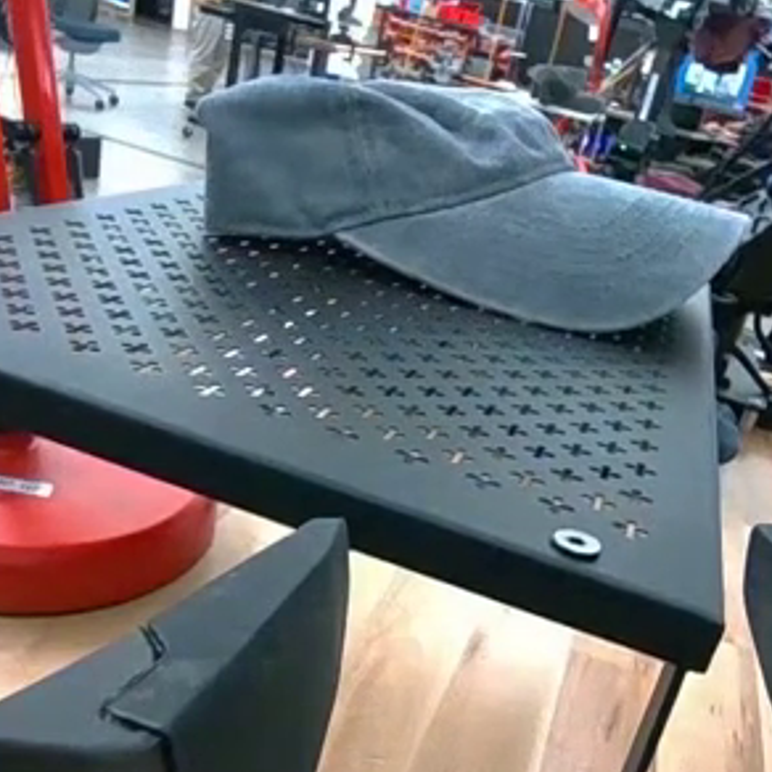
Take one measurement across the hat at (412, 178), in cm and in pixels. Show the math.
Physical size ≈ 19.7 cm
Opposite edges: (202, 120), (724, 265)
Size in pixels = sqrt((724 - 202)^2 + (265 - 120)^2) = 542 px
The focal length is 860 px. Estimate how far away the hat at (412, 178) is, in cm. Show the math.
Distance from the camera = focal length * physical size / size in pixels = 860 * 19.7 / 542 = 31.3 cm
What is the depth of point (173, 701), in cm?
6.2
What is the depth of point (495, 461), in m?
0.181
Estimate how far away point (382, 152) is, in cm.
30.3
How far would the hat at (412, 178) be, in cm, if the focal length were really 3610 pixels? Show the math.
Distance from the camera = focal length * physical size / size in pixels = 3610 * 19.7 / 542 = 131.2 cm
